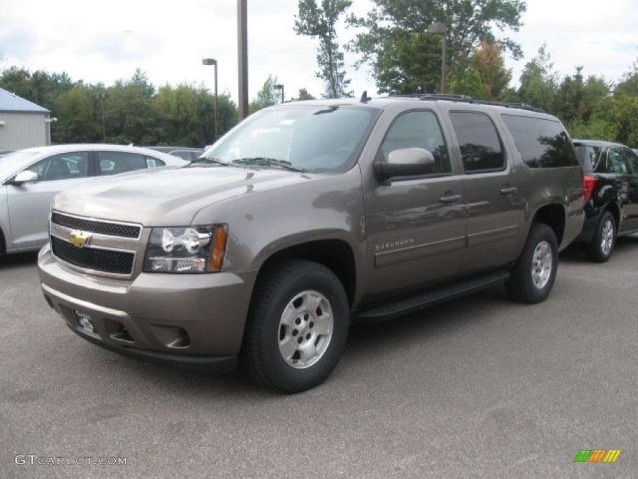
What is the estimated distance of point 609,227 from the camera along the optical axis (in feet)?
29.4

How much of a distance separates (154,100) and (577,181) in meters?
74.0

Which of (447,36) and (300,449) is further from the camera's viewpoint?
(447,36)

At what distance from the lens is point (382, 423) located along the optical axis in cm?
352

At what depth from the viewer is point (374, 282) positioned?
14.3 ft

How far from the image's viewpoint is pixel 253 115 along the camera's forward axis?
546cm

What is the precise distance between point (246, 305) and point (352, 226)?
94cm

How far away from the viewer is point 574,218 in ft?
22.0

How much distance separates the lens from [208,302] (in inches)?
134

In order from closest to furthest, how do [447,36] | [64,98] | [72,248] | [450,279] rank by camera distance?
[72,248] → [450,279] → [447,36] → [64,98]

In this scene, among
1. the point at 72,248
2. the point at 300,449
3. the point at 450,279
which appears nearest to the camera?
the point at 300,449

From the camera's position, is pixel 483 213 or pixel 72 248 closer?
pixel 72 248

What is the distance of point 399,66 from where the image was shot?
1676 inches

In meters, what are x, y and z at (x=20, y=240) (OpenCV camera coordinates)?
(-3.64, 0.01, 7.79)

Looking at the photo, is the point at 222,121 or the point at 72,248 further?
the point at 222,121

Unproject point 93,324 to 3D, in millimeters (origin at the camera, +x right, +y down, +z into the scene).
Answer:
(-1302, 487, 3689)

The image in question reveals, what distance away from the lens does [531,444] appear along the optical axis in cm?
330

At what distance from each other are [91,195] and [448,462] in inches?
100

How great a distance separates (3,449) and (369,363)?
236 centimetres

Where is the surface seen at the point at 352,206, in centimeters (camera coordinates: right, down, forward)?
(22, -21, 412)

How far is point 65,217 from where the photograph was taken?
156 inches

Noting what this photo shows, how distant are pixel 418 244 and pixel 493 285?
53.9 inches

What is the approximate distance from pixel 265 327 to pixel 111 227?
103 cm
